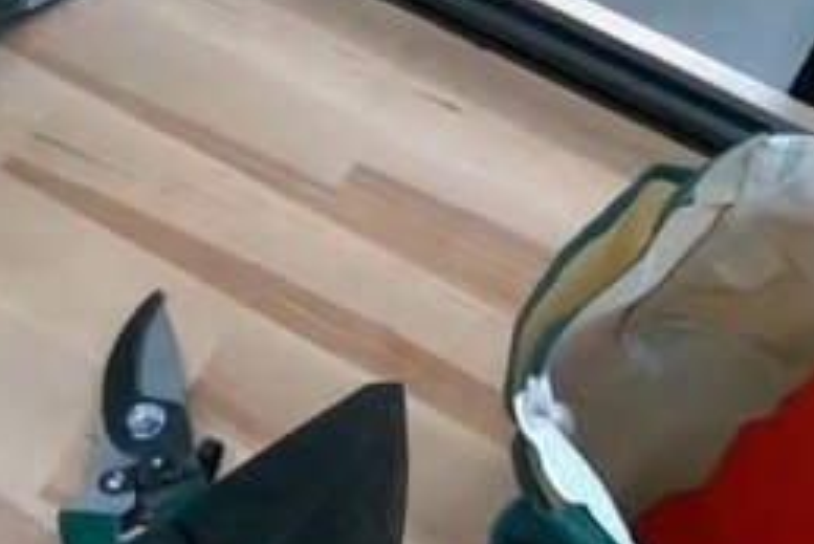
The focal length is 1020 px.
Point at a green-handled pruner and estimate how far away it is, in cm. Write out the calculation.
Position in the image: (149, 466)
Opposite edges: (103, 428), (217, 463)
Apparent size = sqrt((217 - 103)^2 + (463 - 428)^2) = 119 px
Real size: about 4.1 cm
Distance = focal length * real size / apparent size = 1020 * 4.1 / 119 = 35.1 cm
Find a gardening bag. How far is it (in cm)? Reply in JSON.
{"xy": [749, 259], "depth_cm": 30.7}
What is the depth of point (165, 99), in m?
0.40
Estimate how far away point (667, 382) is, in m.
0.36
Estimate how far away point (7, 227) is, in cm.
37.8
